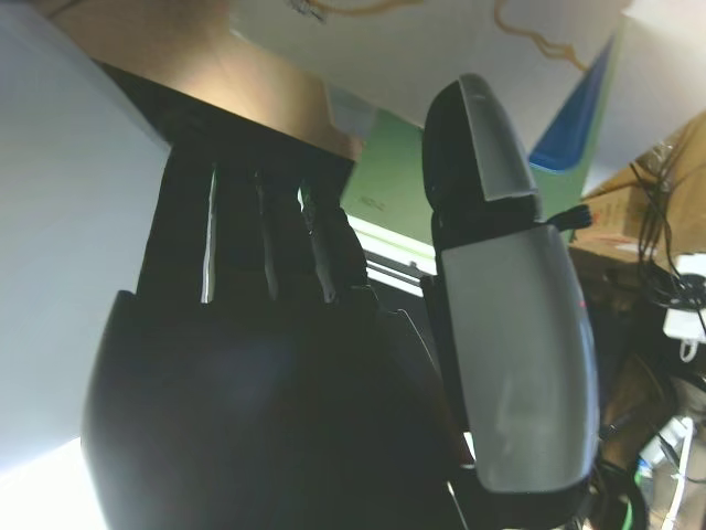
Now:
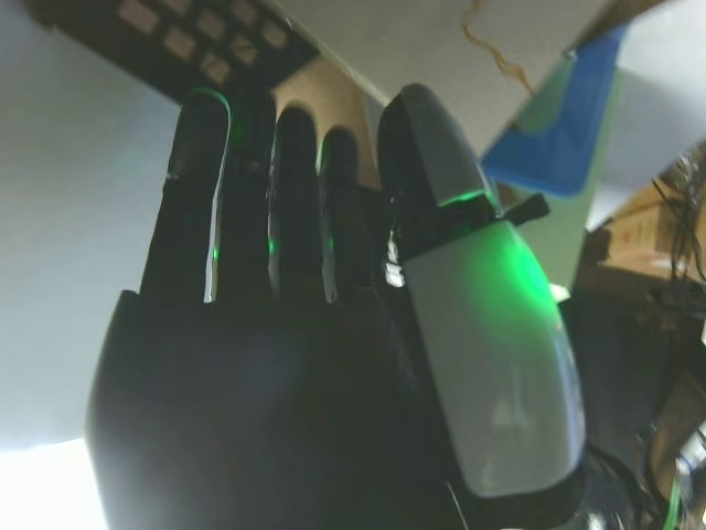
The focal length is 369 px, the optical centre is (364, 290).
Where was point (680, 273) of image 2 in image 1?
[646, 258]
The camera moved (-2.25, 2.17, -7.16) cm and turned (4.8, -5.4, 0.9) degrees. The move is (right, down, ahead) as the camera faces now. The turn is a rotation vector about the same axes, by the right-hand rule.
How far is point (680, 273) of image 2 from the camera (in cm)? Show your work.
Match in image 1: (646, 258)
Lens distortion: too large to triangulate
Depth ≈ 74.8 cm
